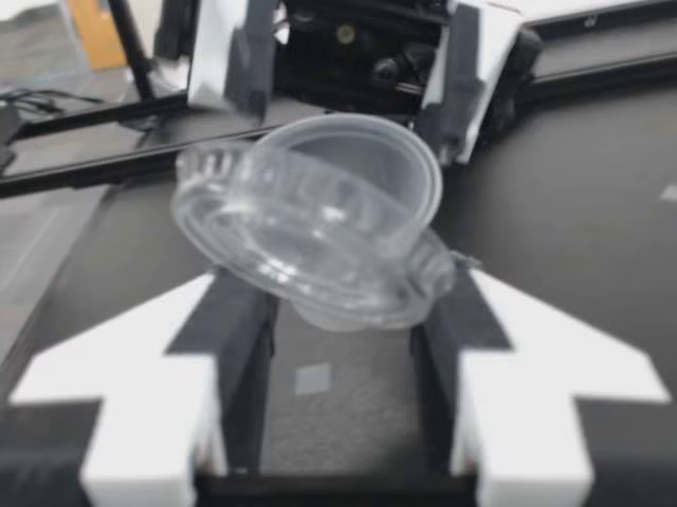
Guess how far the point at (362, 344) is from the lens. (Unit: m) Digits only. 0.399
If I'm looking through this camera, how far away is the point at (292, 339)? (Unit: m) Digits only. 0.415
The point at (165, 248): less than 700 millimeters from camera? Yes
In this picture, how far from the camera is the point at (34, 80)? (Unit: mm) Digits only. 4568
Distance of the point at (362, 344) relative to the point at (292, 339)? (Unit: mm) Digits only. 45
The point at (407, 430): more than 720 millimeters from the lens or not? No
